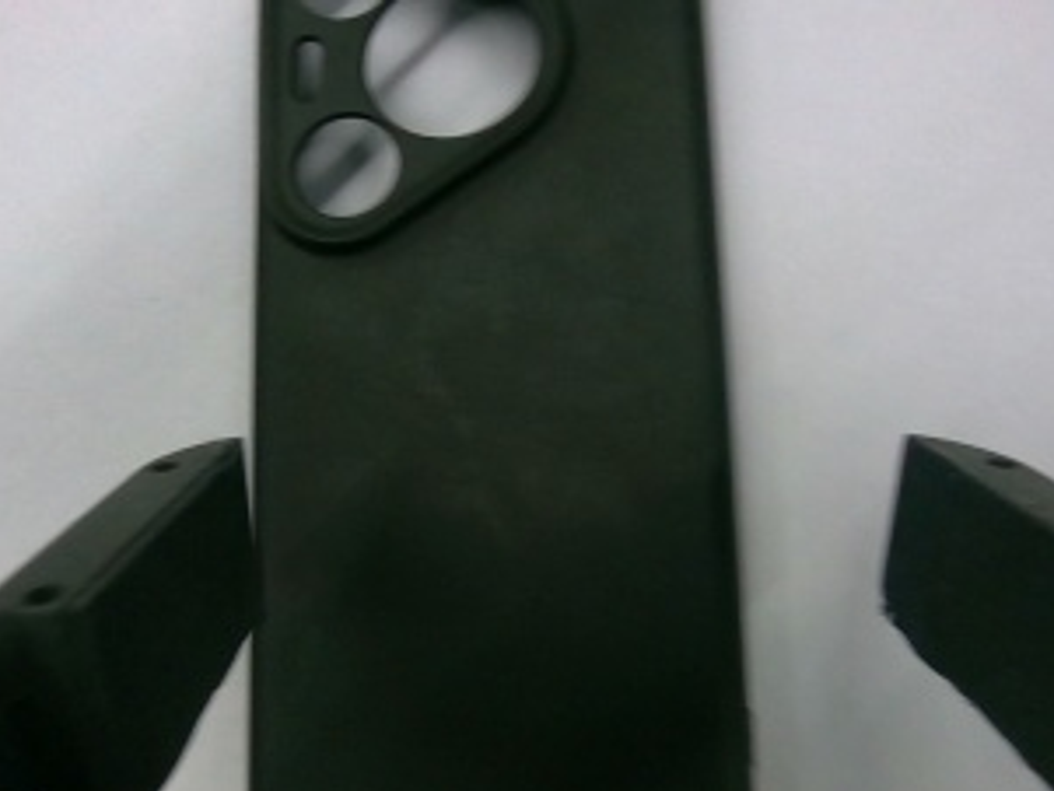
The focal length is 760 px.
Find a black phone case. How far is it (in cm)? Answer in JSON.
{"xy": [498, 645], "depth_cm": 10.0}
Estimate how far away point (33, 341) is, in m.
0.139
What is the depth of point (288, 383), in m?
0.122
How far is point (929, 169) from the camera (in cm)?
12.6
